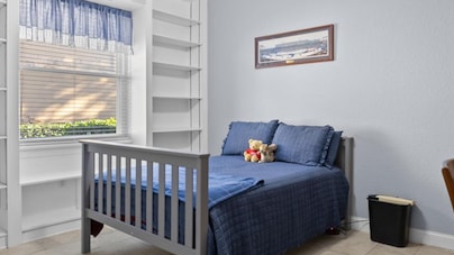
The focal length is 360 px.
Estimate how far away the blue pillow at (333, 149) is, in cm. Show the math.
Opposite edges: (338, 130), (328, 167)
Physical size ≈ 33.5 cm
Size in the image = √((338 - 328)² + (167 - 130)²) = 38 px
Depth = focal length · physical size / size in the image = 360 · 33.5 / 38 = 317.4 cm
